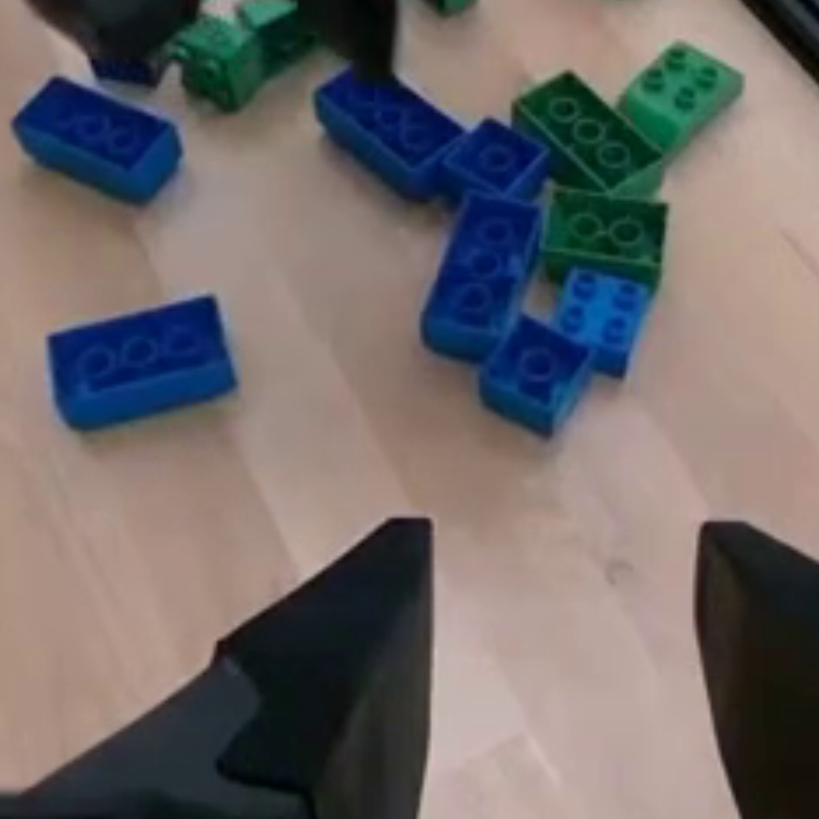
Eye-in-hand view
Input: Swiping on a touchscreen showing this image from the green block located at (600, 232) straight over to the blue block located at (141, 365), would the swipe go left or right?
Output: left
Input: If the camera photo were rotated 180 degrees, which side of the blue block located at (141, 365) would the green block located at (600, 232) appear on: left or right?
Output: left
